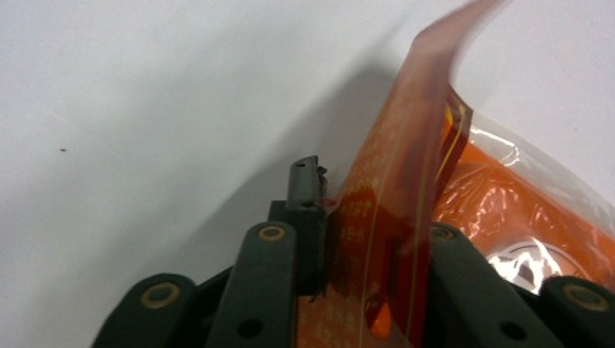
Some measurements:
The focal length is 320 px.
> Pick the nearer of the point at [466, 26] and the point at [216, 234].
the point at [216, 234]
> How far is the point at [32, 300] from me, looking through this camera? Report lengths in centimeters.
around 10.7 cm
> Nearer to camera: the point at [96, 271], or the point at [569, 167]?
the point at [96, 271]
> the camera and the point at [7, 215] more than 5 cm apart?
yes
